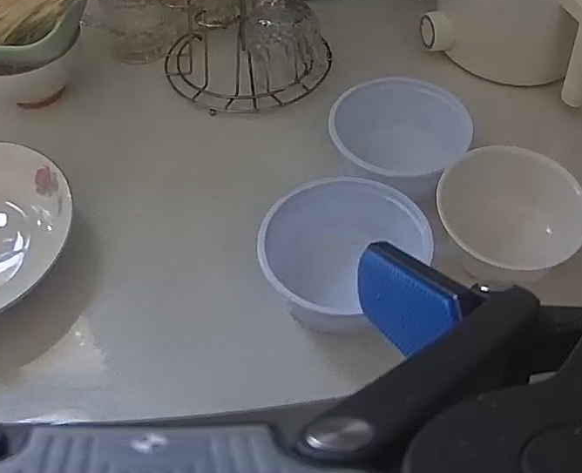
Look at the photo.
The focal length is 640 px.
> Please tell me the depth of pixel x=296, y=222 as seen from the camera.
46.7 cm from the camera.
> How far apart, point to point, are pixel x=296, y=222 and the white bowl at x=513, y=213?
~18.0 cm
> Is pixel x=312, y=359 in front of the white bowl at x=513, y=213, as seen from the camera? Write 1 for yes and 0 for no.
1
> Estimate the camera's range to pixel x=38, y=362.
Looks like 42.6 cm.
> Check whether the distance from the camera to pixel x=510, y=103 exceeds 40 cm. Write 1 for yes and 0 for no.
1
